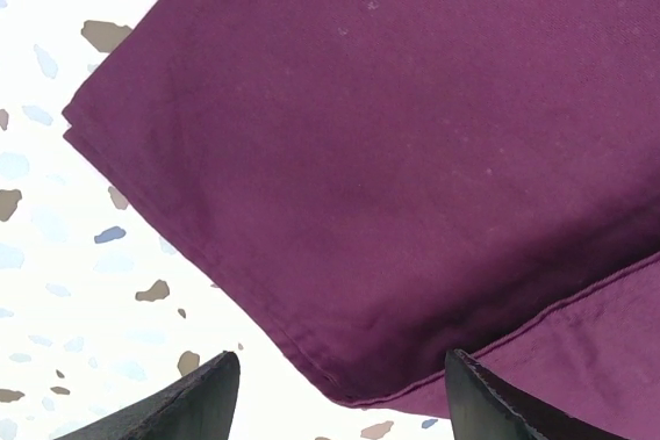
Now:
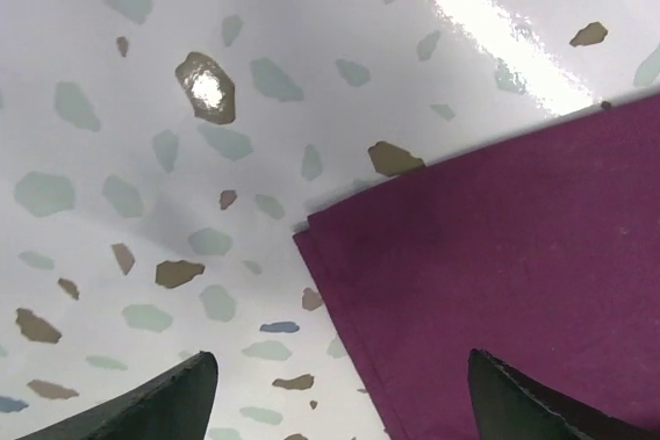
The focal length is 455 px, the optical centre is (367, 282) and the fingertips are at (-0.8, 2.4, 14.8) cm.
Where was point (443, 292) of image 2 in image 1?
[219, 152]
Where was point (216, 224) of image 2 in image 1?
[7, 146]
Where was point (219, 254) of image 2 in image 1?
[24, 175]
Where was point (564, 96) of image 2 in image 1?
out of view
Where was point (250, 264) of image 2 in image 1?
[52, 177]
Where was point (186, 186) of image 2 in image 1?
out of view
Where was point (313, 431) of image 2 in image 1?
[198, 344]
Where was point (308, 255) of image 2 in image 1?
[86, 152]
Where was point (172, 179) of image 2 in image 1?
out of view
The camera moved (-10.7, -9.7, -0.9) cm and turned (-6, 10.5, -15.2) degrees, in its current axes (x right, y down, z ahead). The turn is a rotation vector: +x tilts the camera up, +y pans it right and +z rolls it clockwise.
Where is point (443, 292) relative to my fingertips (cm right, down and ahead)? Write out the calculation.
Match in image 1: (219, 152)
Lens distortion: small
Corrected for the turn = (219, 152) rotated by (6, -10.5, 15.2) degrees = (164, 36)
Shift in x = 164 - 443 = -279 px
Pixels from centre = 164 - 367 = -203 px
Depth = (focal length × move right - pixels from centre × move ahead) / shift = (455 × (-10.7) - (-203) × (-0.9)) / (-279) = (-4868.5 - 182.7) / (-279) = -5051.2 / (-279) = 18.1 cm
Right of the camera = (x - centre x) × depth / focal length = (443 - 367) × 18.1 / 455 = 3.0 cm
Down from the camera = (y - centre y) × depth / focal length = (292 - 282) × 18.1 / 455 = 0.4 cm
Offset = (right, down, depth) - fingertips = (3.0, 0.4, 18.1) - (-0.8, 2.4, 14.8) = (3.8, -2.0, 3.3) cm
Between the fingers? no
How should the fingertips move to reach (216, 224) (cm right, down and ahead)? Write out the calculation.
Match in image 1: (7, 146)
Lens distortion: small
Corrected for the turn = (7, 146) rotated by (6, -10.5, 15.2) degrees = (-108, -66)
Shift in x = -108 - 216 = -324 px
Pixels from centre = -108 - 367 = -475 px
Depth = (focal length × move right - pixels from centre × move ahead) / shift = (455 × (-10.7) - (-475) × (-0.9)) / (-324) = (-4868.5 - 427.5) / (-324) = -5296 / (-324) = 16.3 cm
Right of the camera = (x - centre x) × depth / focal length = (216 - 367) × 16.3 / 455 = -5.4 cm
Down from the camera = (y - centre y) × depth / focal length = (224 - 282) × 16.3 / 455 = -2.1 cm
Offset = (right, down, depth) - fingertips = (-5.4, -2.1, 16.3) - (-0.8, 2.4, 14.8) = (-4.6, -4.5, 1.5) cm
Between the fingers? no
